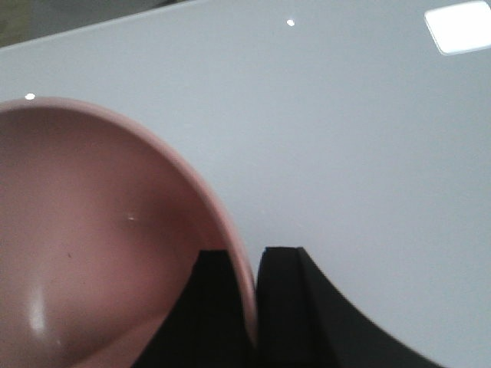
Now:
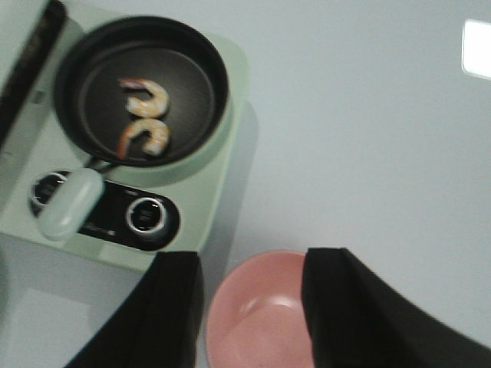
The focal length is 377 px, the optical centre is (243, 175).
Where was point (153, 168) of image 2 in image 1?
out of view
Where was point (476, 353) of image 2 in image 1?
on the gripper
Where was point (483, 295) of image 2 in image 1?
out of view
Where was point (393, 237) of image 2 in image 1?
[439, 320]
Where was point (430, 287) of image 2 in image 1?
out of view
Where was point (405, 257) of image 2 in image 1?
[468, 345]
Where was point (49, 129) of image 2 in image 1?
out of view
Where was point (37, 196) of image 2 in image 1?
out of view
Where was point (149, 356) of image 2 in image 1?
on the gripper
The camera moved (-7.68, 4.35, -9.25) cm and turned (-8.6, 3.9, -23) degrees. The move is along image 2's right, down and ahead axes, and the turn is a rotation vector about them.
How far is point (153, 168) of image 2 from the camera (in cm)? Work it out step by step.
In image 1: out of view, so can't triangulate
Depth ≈ 35.1 cm
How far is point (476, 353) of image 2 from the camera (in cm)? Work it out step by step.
In image 1: it moves with the camera, so can't triangulate
Depth ≈ 6.5 cm
